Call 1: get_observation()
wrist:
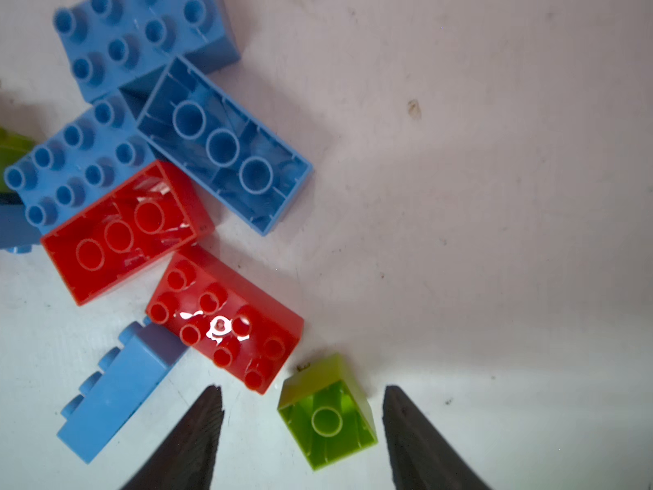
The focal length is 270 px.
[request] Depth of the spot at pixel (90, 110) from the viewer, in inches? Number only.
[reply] 4.0
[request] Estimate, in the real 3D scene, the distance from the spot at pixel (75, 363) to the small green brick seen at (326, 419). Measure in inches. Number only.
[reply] 5.5
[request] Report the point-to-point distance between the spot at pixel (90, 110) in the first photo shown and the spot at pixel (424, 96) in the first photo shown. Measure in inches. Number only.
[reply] 5.4
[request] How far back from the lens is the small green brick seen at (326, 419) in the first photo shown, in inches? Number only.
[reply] 4.7
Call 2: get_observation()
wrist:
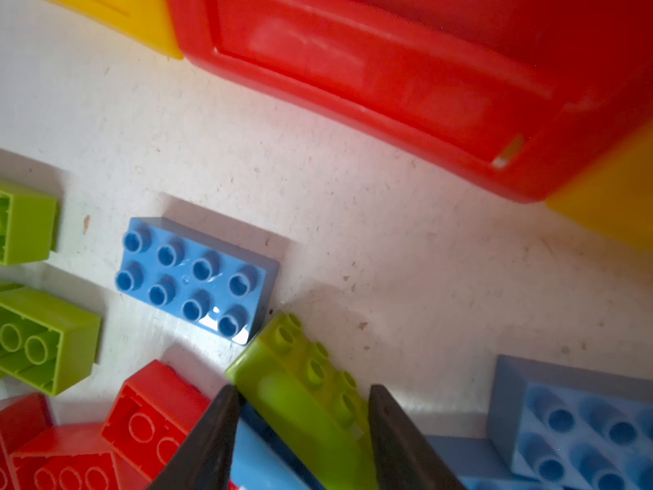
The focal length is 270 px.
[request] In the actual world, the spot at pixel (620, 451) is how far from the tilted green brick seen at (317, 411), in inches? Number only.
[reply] 3.7
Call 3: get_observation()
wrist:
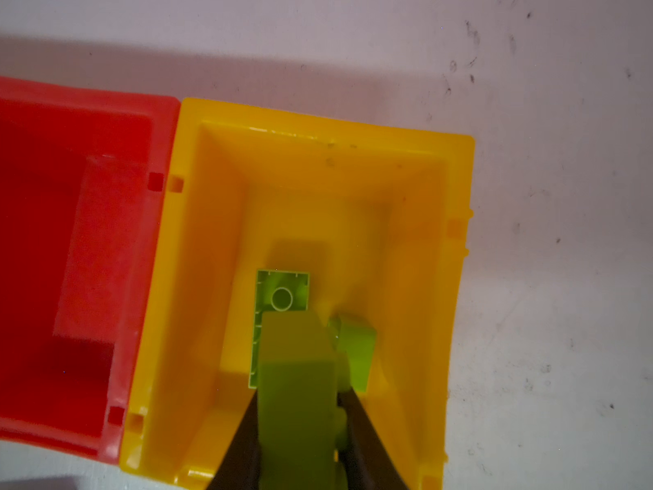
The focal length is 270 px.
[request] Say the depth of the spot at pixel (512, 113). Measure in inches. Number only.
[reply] 7.7
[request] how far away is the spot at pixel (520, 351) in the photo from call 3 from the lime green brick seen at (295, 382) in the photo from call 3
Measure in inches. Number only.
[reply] 7.1
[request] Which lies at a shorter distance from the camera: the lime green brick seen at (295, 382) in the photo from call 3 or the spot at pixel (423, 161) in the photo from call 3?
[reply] lime green brick seen at (295, 382) in the photo from call 3
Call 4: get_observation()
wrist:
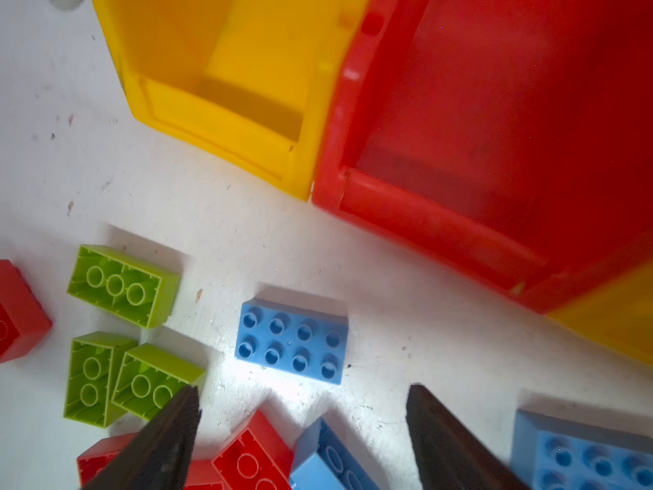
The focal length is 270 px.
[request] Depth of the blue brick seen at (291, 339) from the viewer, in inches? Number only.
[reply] 6.2
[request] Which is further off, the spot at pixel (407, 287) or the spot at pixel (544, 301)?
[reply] spot at pixel (407, 287)
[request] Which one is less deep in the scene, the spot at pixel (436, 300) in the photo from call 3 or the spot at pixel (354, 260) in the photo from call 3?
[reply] spot at pixel (436, 300) in the photo from call 3
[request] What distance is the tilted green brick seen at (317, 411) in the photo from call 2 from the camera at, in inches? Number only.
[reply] 3.7
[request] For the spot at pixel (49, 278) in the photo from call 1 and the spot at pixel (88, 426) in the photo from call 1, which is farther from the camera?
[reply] spot at pixel (49, 278) in the photo from call 1
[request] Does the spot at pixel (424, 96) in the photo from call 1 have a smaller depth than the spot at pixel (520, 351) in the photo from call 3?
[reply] Yes
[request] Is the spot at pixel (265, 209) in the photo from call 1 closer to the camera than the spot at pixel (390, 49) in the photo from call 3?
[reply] Yes
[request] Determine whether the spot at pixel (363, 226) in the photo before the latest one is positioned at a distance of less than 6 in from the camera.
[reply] No
